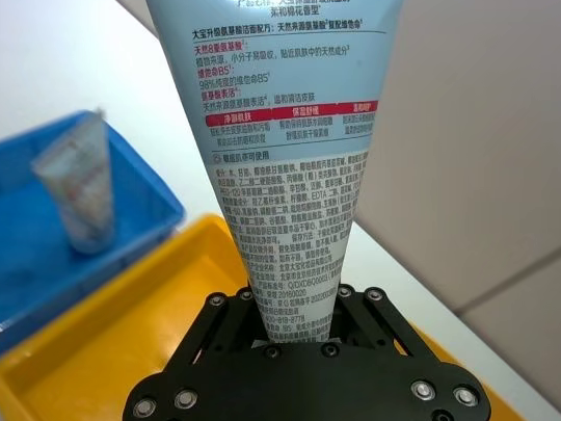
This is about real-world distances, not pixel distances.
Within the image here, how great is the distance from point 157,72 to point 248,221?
0.552 m

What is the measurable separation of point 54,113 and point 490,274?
0.558 m

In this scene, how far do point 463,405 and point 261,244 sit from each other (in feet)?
0.220

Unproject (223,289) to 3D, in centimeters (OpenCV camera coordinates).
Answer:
(-6.1, 8.6, 44.1)

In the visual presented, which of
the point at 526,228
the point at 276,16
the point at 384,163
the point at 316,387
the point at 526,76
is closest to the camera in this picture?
the point at 276,16

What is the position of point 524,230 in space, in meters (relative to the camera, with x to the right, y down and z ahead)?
(0.235, 0.019, 0.392)

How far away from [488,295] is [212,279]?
31.7 centimetres

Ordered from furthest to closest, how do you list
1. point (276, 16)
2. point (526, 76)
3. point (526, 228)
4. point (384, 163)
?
point (384, 163)
point (526, 228)
point (526, 76)
point (276, 16)

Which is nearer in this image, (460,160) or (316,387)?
(316,387)

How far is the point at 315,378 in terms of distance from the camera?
111 millimetres

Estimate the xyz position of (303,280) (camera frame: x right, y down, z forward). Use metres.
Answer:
(0.007, 0.021, 0.123)

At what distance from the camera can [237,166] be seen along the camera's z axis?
0.104 m

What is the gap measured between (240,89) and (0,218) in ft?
1.439

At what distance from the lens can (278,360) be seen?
0.118m

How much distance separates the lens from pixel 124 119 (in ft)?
1.780

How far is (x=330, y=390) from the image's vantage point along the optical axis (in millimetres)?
108

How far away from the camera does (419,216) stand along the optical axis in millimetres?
478

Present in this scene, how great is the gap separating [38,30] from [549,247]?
689 mm

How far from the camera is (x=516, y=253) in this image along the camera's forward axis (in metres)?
0.412

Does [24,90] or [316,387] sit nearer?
[316,387]

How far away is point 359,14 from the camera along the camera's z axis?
0.302ft

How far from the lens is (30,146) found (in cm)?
42.6

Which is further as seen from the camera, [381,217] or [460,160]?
[381,217]
